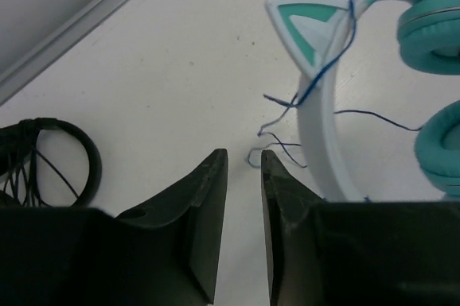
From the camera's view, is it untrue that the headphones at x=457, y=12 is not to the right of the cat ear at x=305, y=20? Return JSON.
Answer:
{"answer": "yes"}
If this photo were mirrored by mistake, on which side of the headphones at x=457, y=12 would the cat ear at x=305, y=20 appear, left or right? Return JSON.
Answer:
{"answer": "right"}
